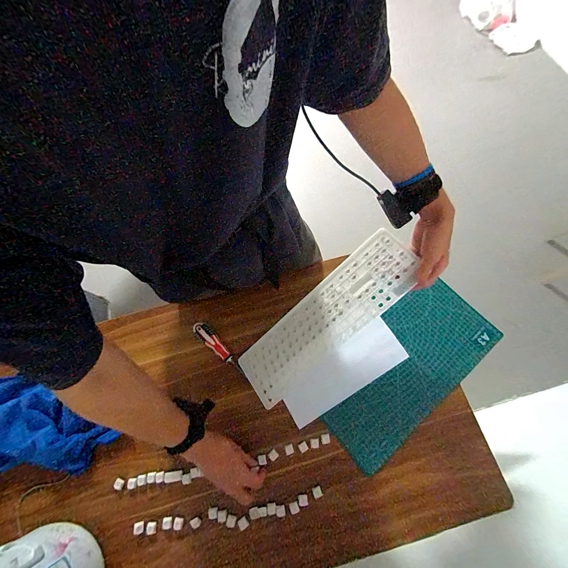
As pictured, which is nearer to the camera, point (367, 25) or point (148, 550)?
point (367, 25)

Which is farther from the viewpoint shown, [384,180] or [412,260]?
[412,260]

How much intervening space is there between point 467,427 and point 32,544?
0.816 meters

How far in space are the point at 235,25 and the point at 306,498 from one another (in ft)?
2.317

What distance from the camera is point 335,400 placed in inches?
24.04

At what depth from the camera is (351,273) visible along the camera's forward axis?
57.6 centimetres

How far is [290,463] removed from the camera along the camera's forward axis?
565 mm

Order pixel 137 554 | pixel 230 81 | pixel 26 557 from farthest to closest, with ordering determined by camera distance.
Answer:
1. pixel 137 554
2. pixel 26 557
3. pixel 230 81

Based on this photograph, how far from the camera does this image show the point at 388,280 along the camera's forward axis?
54.4 centimetres

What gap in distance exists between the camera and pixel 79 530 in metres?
0.522

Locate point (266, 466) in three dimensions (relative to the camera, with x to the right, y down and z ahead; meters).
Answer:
(-0.036, 0.374, 0.562)

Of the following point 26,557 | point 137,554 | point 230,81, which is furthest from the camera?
point 137,554

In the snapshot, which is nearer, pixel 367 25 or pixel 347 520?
pixel 367 25

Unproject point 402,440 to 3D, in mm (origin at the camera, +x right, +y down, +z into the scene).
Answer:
(248, 327, 573)

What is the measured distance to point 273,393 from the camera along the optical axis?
59.0cm

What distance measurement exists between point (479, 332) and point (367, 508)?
449 millimetres

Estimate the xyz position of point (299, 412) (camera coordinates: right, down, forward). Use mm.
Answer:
(35, 284, 606)

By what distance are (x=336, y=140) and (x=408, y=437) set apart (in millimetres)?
598

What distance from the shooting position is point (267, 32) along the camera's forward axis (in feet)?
0.668

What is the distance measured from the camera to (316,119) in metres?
0.461

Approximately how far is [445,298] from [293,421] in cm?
46.6

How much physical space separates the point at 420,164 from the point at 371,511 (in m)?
0.647

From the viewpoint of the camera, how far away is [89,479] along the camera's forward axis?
576 millimetres
